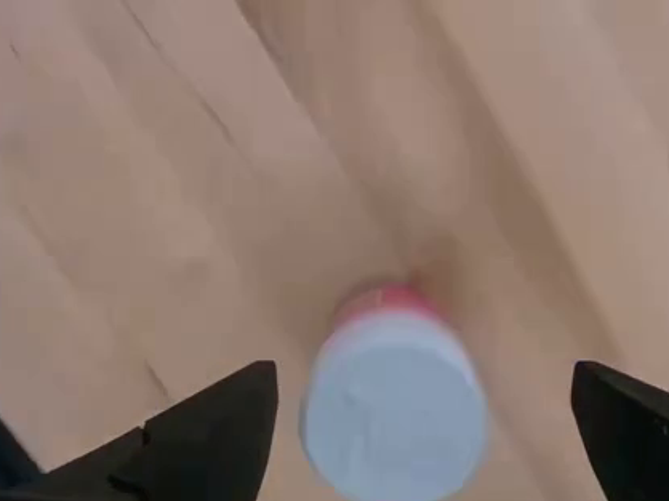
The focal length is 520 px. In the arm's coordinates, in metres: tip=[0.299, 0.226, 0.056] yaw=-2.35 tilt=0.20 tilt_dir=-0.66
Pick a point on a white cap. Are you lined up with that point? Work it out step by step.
White cap: pixel (394, 418)
Where the gripper would land: (431, 379)
Error right in the picture ~ -0.008 m
Error up in the picture ~ -0.005 m
Picture right, in the arm's axes = (cos(yaw), sin(yaw)) = (cos(-2.35), sin(-2.35)) = (-0.703, -0.711)
Picture up, in the arm's axes = (-sin(yaw), cos(yaw)) = (0.711, -0.703)
Move = error right * picture right + error up * picture up = -0.008 * (-0.703, -0.711) + (-0.005) * (0.711, -0.703) = (0.002, 0.009) m
Goal = tip + move = (0.299, 0.226) + (0.002, 0.009) = (0.301, 0.235) m
Distance to move = sqrt(0.002**2 + 0.009**2) = 0.009 m
Lined up (within 0.02 m)? 0.009 < 0.02, so yes
